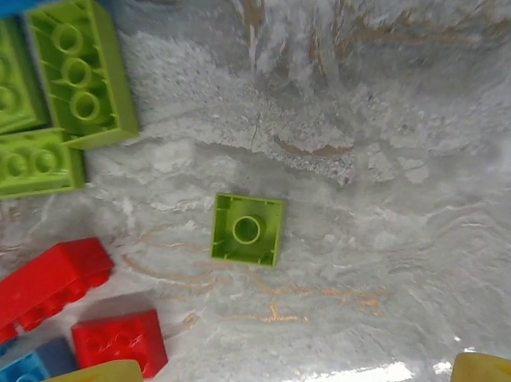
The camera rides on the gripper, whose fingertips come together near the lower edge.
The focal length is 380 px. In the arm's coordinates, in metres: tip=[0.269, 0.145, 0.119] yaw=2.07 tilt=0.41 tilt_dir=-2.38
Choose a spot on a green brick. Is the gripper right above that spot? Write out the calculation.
Green brick: at (73, 33)
Where the gripper would land: (319, 290)
Gap right in the picture ≈ -0.113 m
Gap up in the picture ≈ 0.129 m
Picture right, in the arm's axes = (cos(yaw), sin(yaw)) = (cos(2.07), sin(2.07)) = (-0.479, 0.878)
Picture up, in the arm's axes = (-sin(yaw), cos(yaw)) = (-0.878, -0.479)
Move = gap right × picture right + gap up × picture up = -0.113 × (-0.479, 0.878) + 0.129 × (-0.878, -0.479) = (-0.059, -0.161) m
Goal = tip + move = (0.269, 0.145) + (-0.059, -0.161) = (0.210, -0.016) m
Distance to move = √((-0.059)² + (-0.161)²) = 0.171 m
Lined up (within 0.02 m)? 0.171 ≥ 0.02, so no
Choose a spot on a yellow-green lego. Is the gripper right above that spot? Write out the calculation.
Yellow-green lego: at (26, 163)
Where the gripper would land: (319, 290)
Gap right in the picture ≈ -0.149 m
Gap up in the picture ≈ 0.070 m
Picture right, in the arm's axes = (cos(yaw), sin(yaw)) = (cos(2.07), sin(2.07)) = (-0.479, 0.878)
Picture up, in the arm's axes = (-sin(yaw), cos(yaw)) = (-0.878, -0.479)
Move = gap right × picture right + gap up × picture up = -0.149 × (-0.479, 0.878) + 0.070 × (-0.878, -0.479) = (0.010, -0.164) m
Goal = tip + move = (0.269, 0.145) + (0.010, -0.164) = (0.279, -0.019) m
Distance to move = √(0.010² + (-0.164)²) = 0.164 m
Lined up (within 0.02 m)? 0.164 ≥ 0.02, so no
